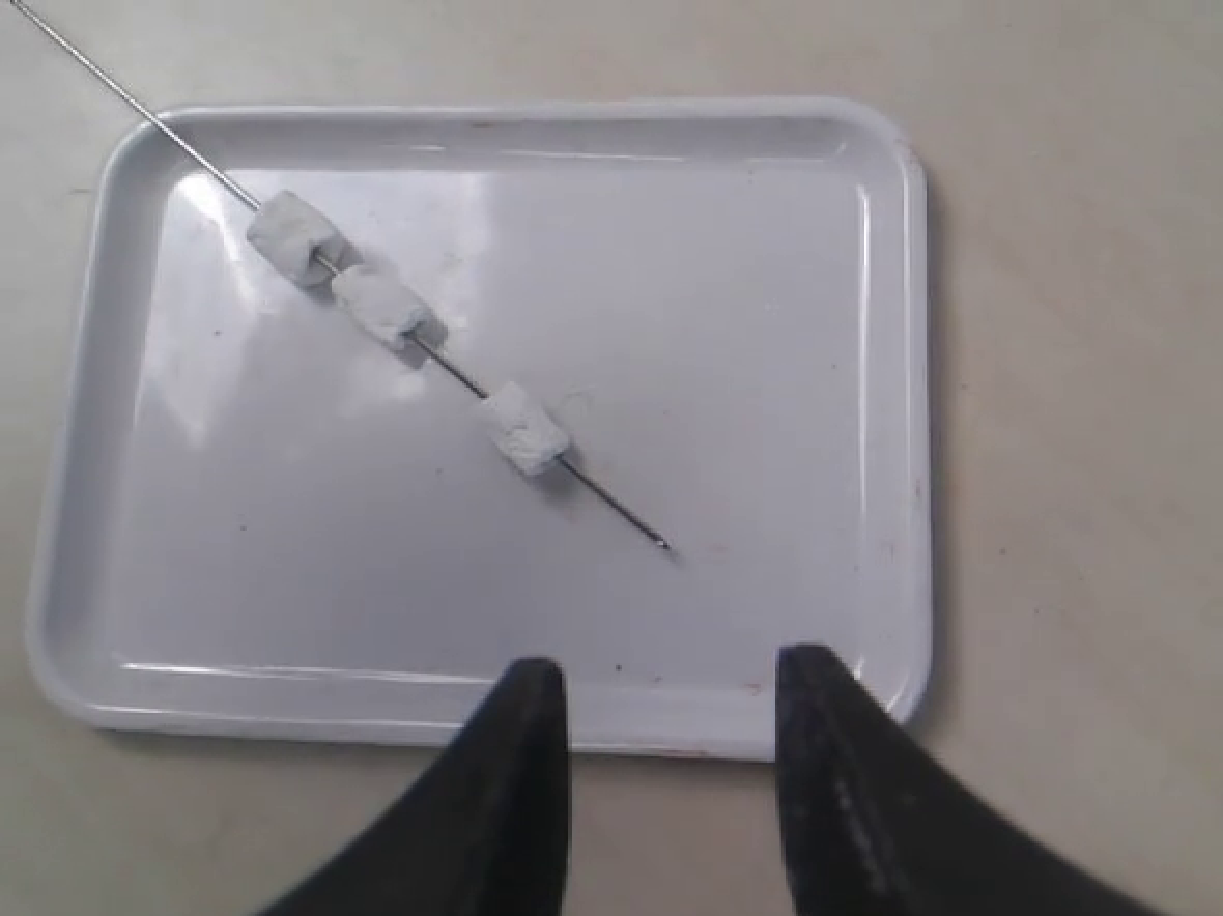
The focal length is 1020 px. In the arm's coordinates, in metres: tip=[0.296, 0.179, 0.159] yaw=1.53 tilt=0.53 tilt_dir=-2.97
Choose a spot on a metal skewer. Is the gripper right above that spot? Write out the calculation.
Metal skewer: at (214, 170)
Spot straight below the gripper: (725, 675)
Gap right in the image: about -0.168 m
Gap up in the image: about 0.157 m
Image right, in the arm's axes = (cos(yaw), sin(yaw)) = (cos(1.53), sin(1.53)) = (0.041, 0.999)
Image up, in the arm's axes = (-sin(yaw), cos(yaw)) = (-0.999, 0.041)
Move = gap right * image right + gap up * image up = -0.168 * (0.041, 0.999) + 0.157 * (-0.999, 0.041) = (-0.164, -0.161) m
Goal = tip + move = (0.296, 0.179) + (-0.164, -0.161) = (0.132, 0.018) m
Length of the move = sqrt((-0.164)^2 + (-0.161)^2) = 0.230 m
Lined up (within 0.02 m)? 0.230 >= 0.02, so no
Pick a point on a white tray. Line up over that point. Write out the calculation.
White tray: at (293, 548)
Spot straight below the gripper: (725, 675)
Gap right in the image: about -0.131 m
Gap up in the image: about 0.035 m
Image right, in the arm's axes = (cos(yaw), sin(yaw)) = (cos(1.53), sin(1.53)) = (0.041, 0.999)
Image up, in the arm's axes = (-sin(yaw), cos(yaw)) = (-0.999, 0.041)
Move = gap right * image right + gap up * image up = -0.131 * (0.041, 0.999) + 0.035 * (-0.999, 0.041) = (-0.040, -0.129) m
Goal = tip + move = (0.296, 0.179) + (-0.040, -0.129) = (0.256, 0.050) m
Length of the move = sqrt((-0.040)^2 + (-0.129)^2) = 0.135 m
Lined up to begin with (within 0.02 m)? 0.135 >= 0.02, so no
